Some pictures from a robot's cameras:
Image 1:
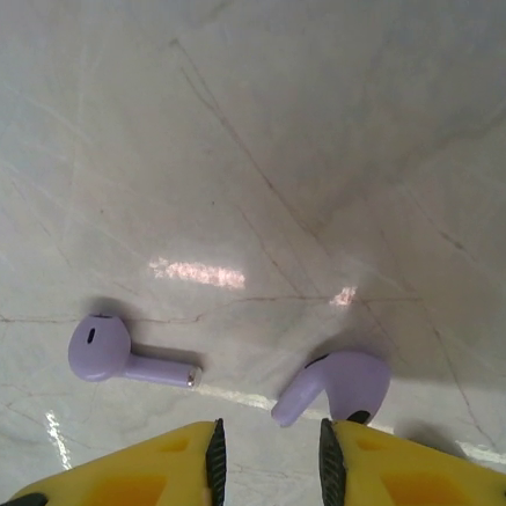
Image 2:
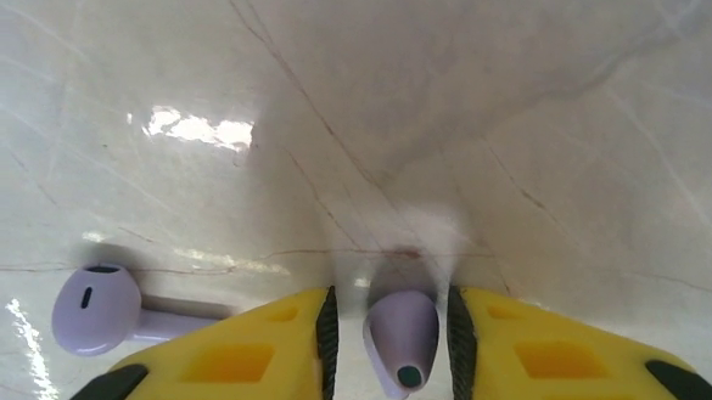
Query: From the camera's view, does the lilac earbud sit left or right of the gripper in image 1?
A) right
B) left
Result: A
